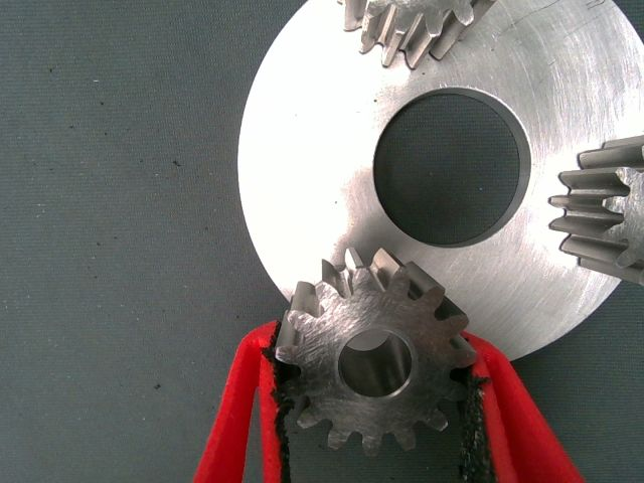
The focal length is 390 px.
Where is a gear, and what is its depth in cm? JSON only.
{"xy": [602, 220], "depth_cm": 10.4}
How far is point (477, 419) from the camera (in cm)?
7.3
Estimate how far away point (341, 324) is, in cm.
7.8
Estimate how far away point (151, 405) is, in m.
0.140
